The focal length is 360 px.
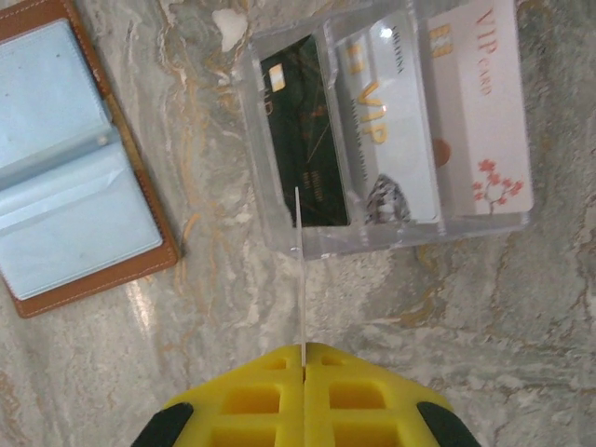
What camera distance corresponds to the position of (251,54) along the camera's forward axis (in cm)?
19.8

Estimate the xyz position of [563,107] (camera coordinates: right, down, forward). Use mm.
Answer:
(150, -66, 204)

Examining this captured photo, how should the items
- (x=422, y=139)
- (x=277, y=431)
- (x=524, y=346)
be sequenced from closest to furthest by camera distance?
(x=277, y=431)
(x=422, y=139)
(x=524, y=346)

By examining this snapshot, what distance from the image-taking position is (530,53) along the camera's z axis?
0.653 ft

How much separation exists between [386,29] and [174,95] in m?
0.12

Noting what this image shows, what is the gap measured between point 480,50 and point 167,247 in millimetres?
182

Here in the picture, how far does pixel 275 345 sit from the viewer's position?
22.7 cm

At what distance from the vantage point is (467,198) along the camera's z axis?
0.523 feet

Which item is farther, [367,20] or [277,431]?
[367,20]

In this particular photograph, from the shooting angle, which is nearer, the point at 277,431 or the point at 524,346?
the point at 277,431

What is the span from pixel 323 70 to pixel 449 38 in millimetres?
53

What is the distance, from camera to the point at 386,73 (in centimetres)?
15.4

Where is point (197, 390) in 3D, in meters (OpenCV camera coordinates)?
(-0.019, 0.031, 0.068)

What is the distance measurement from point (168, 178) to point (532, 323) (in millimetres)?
238

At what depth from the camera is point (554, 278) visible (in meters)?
0.22

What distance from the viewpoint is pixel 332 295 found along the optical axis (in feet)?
0.73

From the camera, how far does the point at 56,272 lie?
8.15 inches

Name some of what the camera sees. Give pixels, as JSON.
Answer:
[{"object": "thin card", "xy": [300, 251]}]
